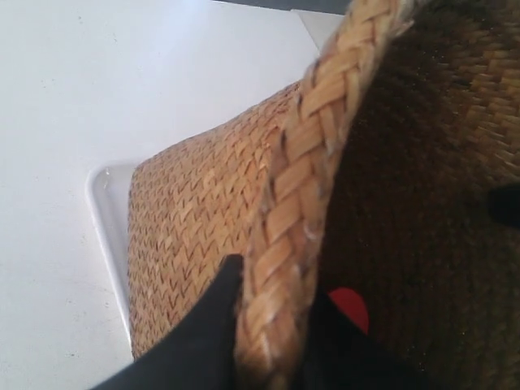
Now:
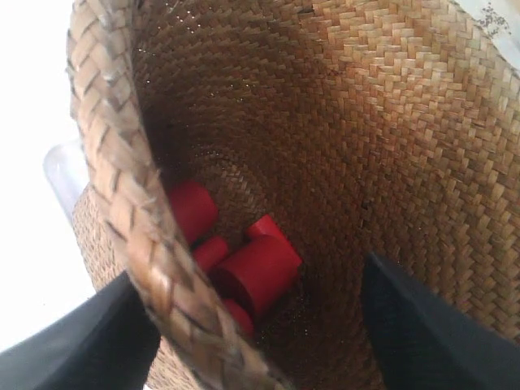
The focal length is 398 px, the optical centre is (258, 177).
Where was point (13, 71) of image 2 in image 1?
[87, 103]
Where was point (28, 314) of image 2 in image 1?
[62, 308]
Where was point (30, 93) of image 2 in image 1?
[97, 123]
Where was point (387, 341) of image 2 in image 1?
on the gripper
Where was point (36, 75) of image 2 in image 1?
[104, 110]
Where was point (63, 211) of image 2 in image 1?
[107, 225]
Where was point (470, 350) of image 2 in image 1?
on the gripper
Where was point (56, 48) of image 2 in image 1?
[124, 91]
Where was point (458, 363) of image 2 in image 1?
on the gripper
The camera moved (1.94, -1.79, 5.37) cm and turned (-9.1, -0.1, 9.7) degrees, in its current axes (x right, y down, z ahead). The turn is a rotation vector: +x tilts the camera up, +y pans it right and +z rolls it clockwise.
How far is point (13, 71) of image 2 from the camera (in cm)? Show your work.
Match in image 1: (87, 103)
Lens distortion: small
Corrected for the turn = (87, 103) rotated by (9.1, 0.1, -9.7) degrees = (66, 67)
Shift in x = 66 − 13 = 53 px
Pixels from centre = 66 − 258 = -192 px
Depth = (focal length × move right − pixels from centre × move ahead) / shift = (398 × 1.94 − (-192) × 5.37) / 53 = (772.12 − (-1031.04)) / 53 = 1803.16 / 53 = 34.0 cm
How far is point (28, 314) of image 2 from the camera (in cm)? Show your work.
Match in image 1: (62, 308)
Lens distortion: small
Corrected for the turn = (62, 308) rotated by (9.1, 0.1, -9.7) degrees = (90, 270)
Shift in x = 90 − 28 = 62 px
Pixels from centre = 90 − 258 = -168 px
Depth = (focal length × move right − pixels from centre × move ahead) / shift = (398 × 1.94 − (-168) × 5.37) / 62 = (772.12 − (-902.16)) / 62 = 1674.28 / 62 = 27.0 cm
